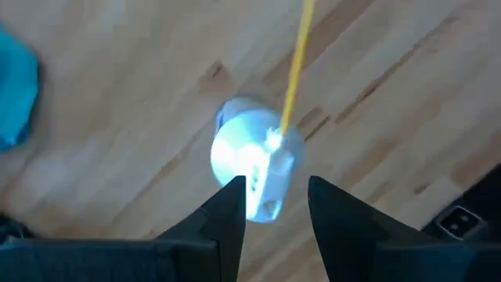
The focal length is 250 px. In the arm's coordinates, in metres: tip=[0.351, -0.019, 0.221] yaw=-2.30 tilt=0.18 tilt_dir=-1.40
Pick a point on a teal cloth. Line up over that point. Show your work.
Teal cloth: at (18, 59)
Spot straight below the gripper: (261, 160)
Offset right in the image ≈ -0.249 m
Offset up in the image ≈ 0.077 m
Image right, in the arm's axes = (cos(yaw), sin(yaw)) = (cos(-2.30), sin(-2.30)) = (-0.666, -0.746)
Image up, in the arm's axes = (-sin(yaw), cos(yaw)) = (0.746, -0.666)
Move = offset right × image right + offset up × image up = -0.249 × (-0.666, -0.746) + 0.077 × (0.746, -0.666) = (0.223, 0.134) m
Goal = tip + move = (0.351, -0.019) + (0.223, 0.134) = (0.574, 0.115) m
Distance to move = √(0.223² + 0.134²) = 0.260 m
Already lined up (within 0.02 m)? 0.260 ≥ 0.02, so no
